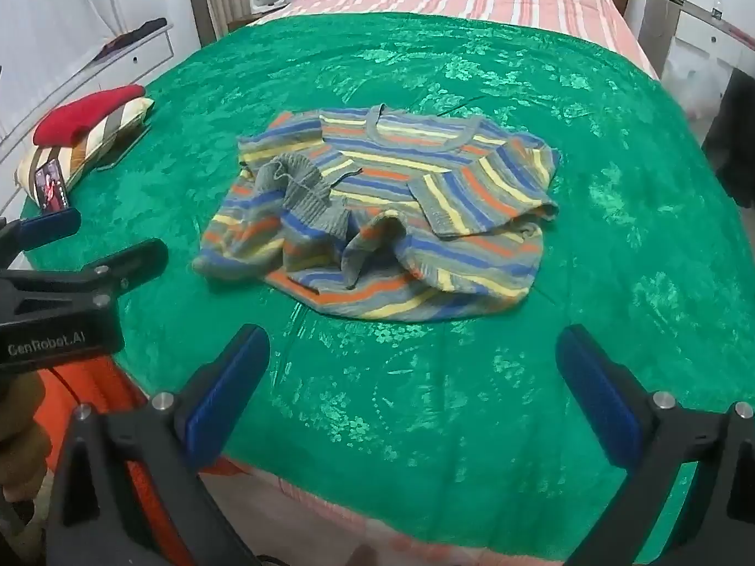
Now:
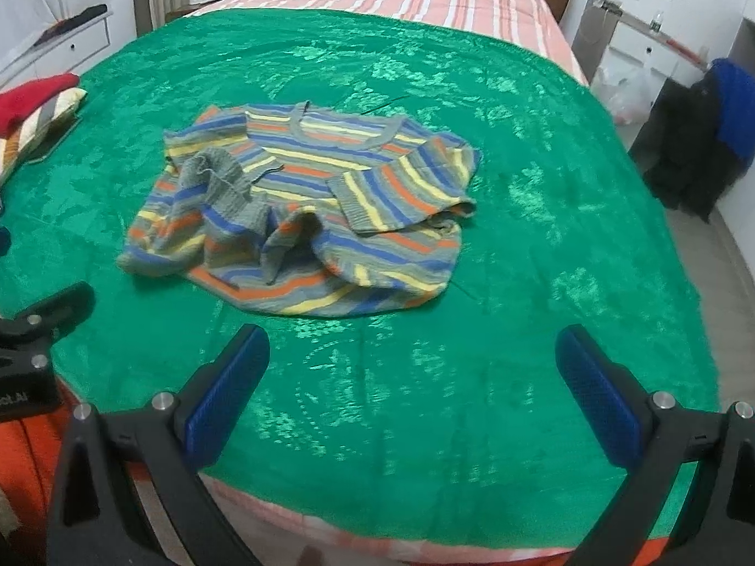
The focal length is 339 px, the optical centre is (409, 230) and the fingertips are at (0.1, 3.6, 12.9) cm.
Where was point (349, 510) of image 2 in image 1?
[413, 515]
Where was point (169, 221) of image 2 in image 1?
[246, 225]
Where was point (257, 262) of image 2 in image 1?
[337, 266]
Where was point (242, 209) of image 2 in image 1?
[322, 214]
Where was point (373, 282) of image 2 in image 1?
[457, 287]
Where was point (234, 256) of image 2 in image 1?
[314, 260]
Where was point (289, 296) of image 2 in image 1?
[370, 301]
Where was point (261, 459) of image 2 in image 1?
[329, 461]
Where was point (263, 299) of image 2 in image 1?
[344, 303]
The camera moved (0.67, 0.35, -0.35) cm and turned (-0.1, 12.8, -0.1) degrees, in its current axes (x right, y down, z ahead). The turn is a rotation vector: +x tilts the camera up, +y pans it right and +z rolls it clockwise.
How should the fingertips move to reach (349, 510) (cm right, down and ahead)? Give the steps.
Match in image 1: (413, 515)
Lens distortion: too large to triangulate
Depth by eye: about 18.6 cm
Right of the camera: about -4.5 cm
Down from the camera: about 20.9 cm
From the fingertips = (right, down, depth) - fingertips = (-4.5, 20.9, 18.6) - (0.1, 3.6, 12.9) = (-4.6, 17.3, 5.7) cm
If I closed now, would that point be between the fingertips? no
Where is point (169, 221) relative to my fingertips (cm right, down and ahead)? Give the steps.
Match in image 1: (246, 225)
Lens distortion: too large to triangulate
Depth by eye: about 26.2 cm
Right of the camera: about -22.7 cm
Down from the camera: about -0.8 cm
From the fingertips = (right, down, depth) - fingertips = (-22.7, -0.8, 26.2) - (0.1, 3.6, 12.9) = (-22.8, -4.4, 13.3) cm
If I closed now, would that point be between the fingertips? no
